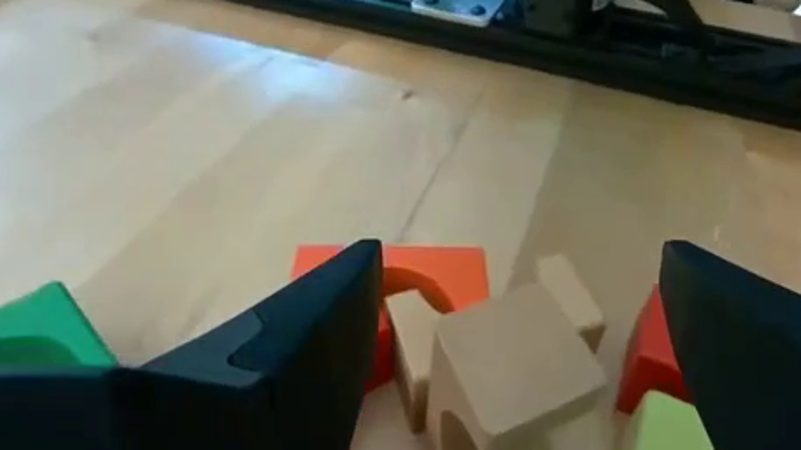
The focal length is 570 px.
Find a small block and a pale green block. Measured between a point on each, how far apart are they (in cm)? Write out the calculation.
Small block: pixel (586, 312), depth ~ 16.9 cm
Pale green block: pixel (665, 447), depth ~ 13.9 cm
Difference in the image plane ~ 2.9 cm
Depth difference = 16.9 - 13.9 = 3.0 cm
Straight-line distance = sqrt(difference in the image plane**2 + depth difference**2) = sqrt(2.9**2 + 3.0**2) = 4.2 cm
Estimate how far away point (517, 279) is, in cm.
21.4
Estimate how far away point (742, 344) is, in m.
0.078
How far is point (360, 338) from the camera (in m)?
0.090
